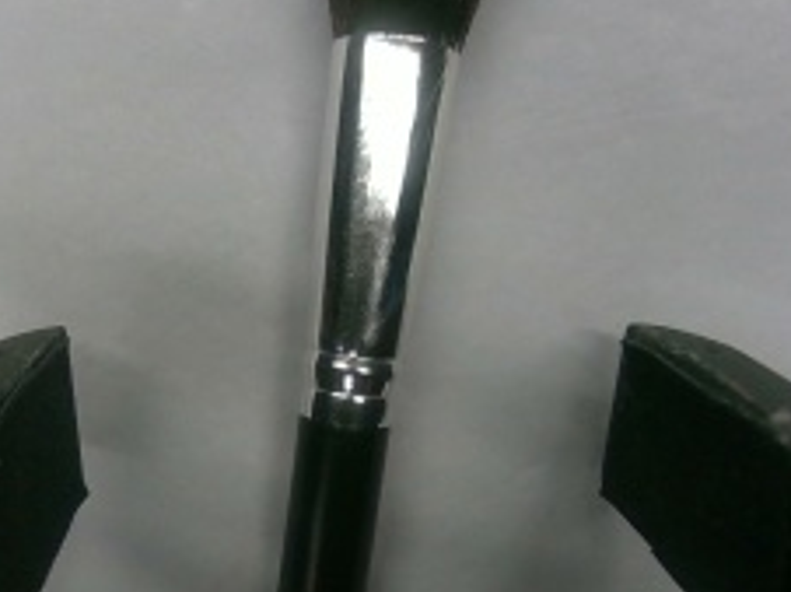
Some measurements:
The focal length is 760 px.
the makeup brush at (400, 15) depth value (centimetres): 8.9
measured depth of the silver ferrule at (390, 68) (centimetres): 9.0
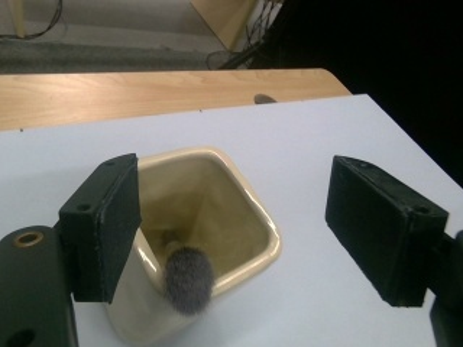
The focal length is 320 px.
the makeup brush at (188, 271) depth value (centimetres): 11.8
